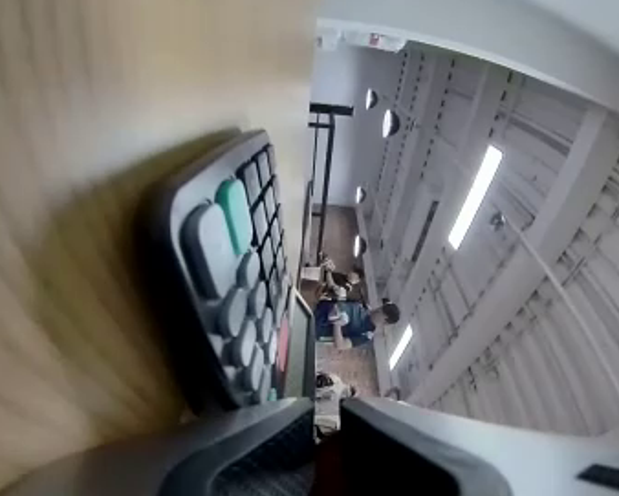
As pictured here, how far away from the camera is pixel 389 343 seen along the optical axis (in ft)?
16.071

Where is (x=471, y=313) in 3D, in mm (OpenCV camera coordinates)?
(2143, 866, 3248)

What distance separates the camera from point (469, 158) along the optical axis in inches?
129.79

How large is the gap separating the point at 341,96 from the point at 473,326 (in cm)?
469.2

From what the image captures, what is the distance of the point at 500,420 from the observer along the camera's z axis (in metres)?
2.307

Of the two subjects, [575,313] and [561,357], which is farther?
[561,357]

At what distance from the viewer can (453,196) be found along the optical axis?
3683 millimetres

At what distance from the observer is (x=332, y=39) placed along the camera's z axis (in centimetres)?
163.0

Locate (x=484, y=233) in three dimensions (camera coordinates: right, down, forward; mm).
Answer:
(2210, -202, 3122)

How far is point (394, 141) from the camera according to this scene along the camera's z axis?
16.143 feet

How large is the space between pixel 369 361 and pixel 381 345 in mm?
398

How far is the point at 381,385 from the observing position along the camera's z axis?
181.52 inches

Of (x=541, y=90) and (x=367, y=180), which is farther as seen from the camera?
(x=367, y=180)

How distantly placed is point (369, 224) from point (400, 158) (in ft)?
4.631

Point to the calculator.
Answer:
[233,282]

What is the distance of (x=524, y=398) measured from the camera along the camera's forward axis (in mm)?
2056

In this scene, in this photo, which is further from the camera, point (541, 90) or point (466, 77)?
point (466, 77)

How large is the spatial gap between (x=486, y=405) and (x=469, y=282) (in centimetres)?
159.9
